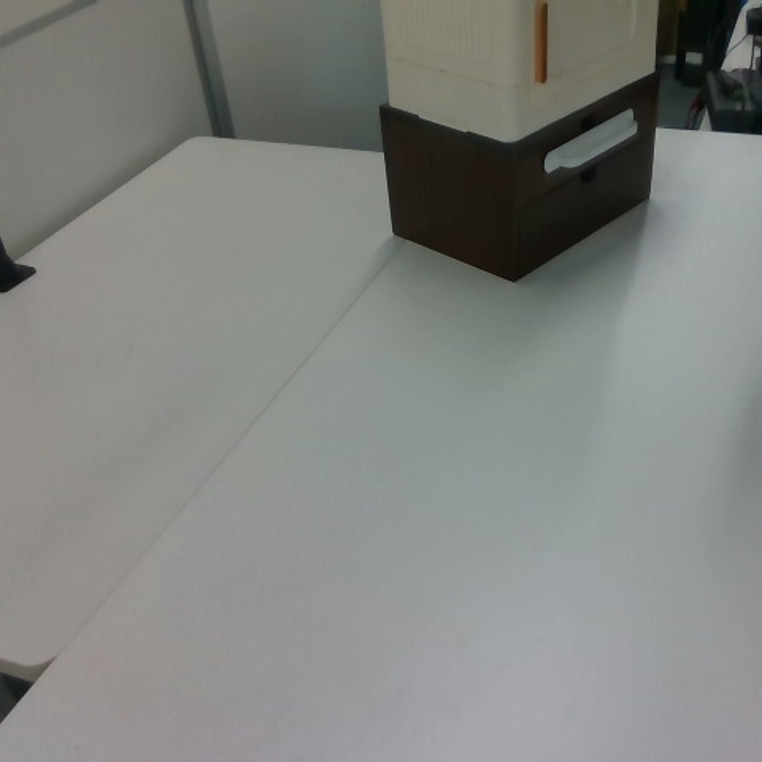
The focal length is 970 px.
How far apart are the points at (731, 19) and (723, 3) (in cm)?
6.3
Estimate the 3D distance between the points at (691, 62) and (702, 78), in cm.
2.1
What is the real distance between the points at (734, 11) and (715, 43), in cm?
4.7
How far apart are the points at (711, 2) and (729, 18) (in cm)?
10.5
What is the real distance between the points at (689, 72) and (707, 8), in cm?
7.0
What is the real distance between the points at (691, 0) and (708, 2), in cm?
1.7
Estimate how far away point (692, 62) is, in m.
0.99
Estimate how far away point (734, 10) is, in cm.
102.1
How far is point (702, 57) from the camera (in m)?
0.99
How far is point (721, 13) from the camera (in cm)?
97.7
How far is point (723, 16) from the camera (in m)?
0.98
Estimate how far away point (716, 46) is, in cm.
106.6
